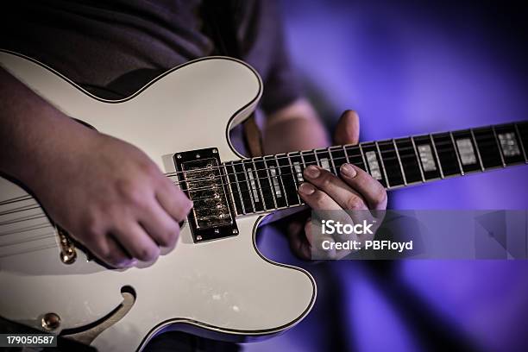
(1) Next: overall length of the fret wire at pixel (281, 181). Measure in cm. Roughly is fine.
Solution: Somewhere around 5 centimetres.
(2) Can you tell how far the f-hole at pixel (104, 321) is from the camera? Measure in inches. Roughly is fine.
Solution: Looks like 23 inches.
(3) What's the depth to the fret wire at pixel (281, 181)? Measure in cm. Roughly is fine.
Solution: I'd estimate 66 centimetres.
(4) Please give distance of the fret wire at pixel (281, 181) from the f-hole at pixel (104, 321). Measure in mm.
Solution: Approximately 223 millimetres.
